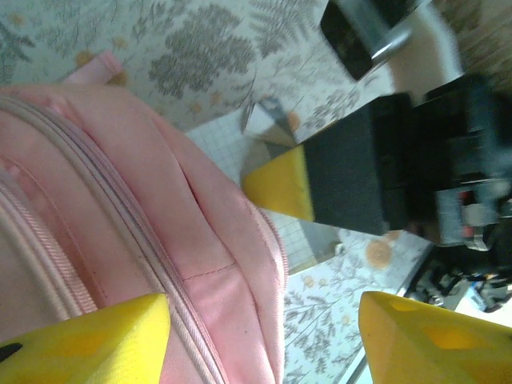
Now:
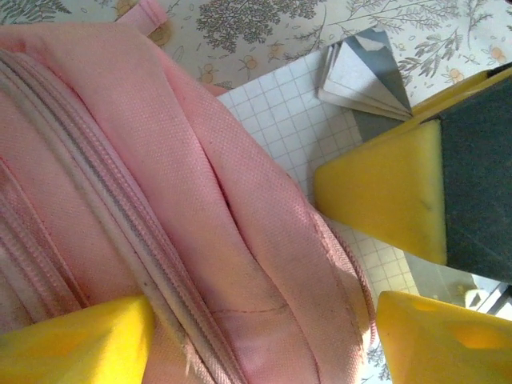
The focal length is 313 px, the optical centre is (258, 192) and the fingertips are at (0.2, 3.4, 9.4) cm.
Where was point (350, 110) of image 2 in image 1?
[263, 141]
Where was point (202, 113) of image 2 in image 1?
[179, 146]
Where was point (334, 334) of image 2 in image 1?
[264, 278]
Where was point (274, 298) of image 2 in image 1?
[227, 259]
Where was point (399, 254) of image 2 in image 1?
[293, 219]
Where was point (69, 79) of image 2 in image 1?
[84, 125]
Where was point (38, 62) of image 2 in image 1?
[60, 113]
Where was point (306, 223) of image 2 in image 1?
[245, 209]
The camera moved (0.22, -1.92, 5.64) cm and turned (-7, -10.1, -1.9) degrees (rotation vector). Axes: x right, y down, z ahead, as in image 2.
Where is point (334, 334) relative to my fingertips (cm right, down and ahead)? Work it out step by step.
Match in image 1: (264, 278)
Lens distortion: small
Without the rotation = (264, 278) rotated by (7, 10.1, 1.9) degrees = (317, 240)
Parallax in y = 240 - 334 = -94 px
Pixels from centre = 240 - 192 = 48 px
Depth = (focal length * move down - pixels from centre * move ahead) / parallax = (313 * (-1.92) - 48 * 5.64) / (-94) = (-600.96 - 270.72) / (-94) = -871.68 / (-94) = 9.3 cm
Right of the camera = (x - centre x) * depth / focal length = (334 - 258) * 9.3 / 313 = 2.3 cm
Down from the camera = (y - centre y) * depth / focal length = (334 - 192) * 9.3 / 313 = 4.2 cm
Offset = (right, down, depth) - fingertips = (2.3, 4.2, 9.3) - (0.2, 3.4, 9.4) = (2.1, 0.8, -0.1) cm
Is that point where the fingertips would close? maybe
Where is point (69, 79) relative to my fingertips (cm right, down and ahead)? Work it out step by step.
Match in image 1: (84, 125)
Lens distortion: small
Without the rotation = (84, 125) rotated by (7, 10.1, 1.9) degrees = (149, 86)
Parallax in x = 149 - 69 = 80 px
Pixels from centre = 149 - 258 = -109 px
Depth = (focal length * move right - pixels from centre * move ahead) / parallax = (313 * 0.22 - (-109) * 5.64) / 80 = (68.86 - (-614.76)) / 80 = 683.62 / 80 = 8.5 cm
Right of the camera = (x - centre x) * depth / focal length = (69 - 258) * 8.5 / 313 = -5.1 cm
Down from the camera = (y - centre y) * depth / focal length = (79 - 192) * 8.5 / 313 = -3.1 cm
Offset = (right, down, depth) - fingertips = (-5.1, -3.1, 8.5) - (0.2, 3.4, 9.4) = (-5.3, -6.5, -0.9) cm
Is that point where the fingertips would close? no
